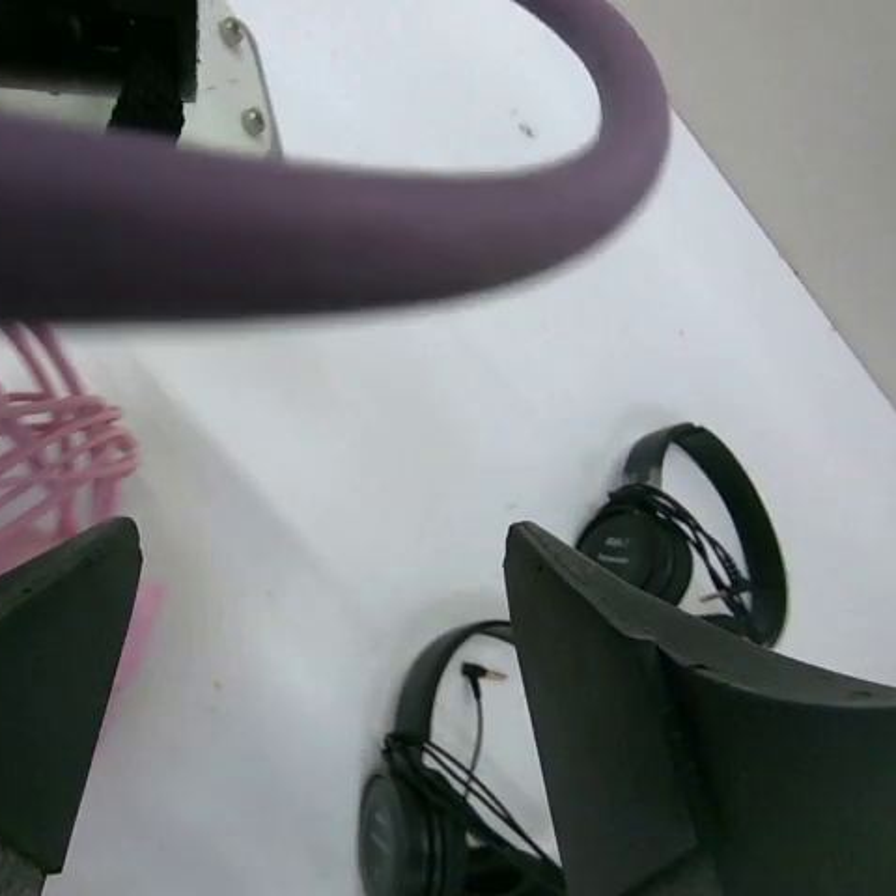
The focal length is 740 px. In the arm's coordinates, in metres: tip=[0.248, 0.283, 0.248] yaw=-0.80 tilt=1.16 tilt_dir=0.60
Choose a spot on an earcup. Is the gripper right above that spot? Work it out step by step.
Earcup: pixel (643, 549)
Spot straight below the gripper: (170, 593)
Error right in the image ~ 0.253 m
Error up in the image ~ 0.027 m
Image right, in the arm's axes = (cos(yaw), sin(yaw)) = (cos(-0.80), sin(-0.80)) = (0.697, -0.717)
Image up, in the arm's axes = (-sin(yaw), cos(yaw)) = (0.717, 0.697)
Move = error right * image right + error up * image up = 0.253 * (0.697, -0.717) + 0.027 * (0.717, 0.697) = (0.196, -0.163) m
Goal = tip + move = (0.248, 0.283) + (0.196, -0.163) = (0.444, 0.120) m
Length of the move = sqrt(0.196**2 + (-0.163)**2) = 0.255 m
Lined up (within 0.02 m)? 0.255 >= 0.02, so no
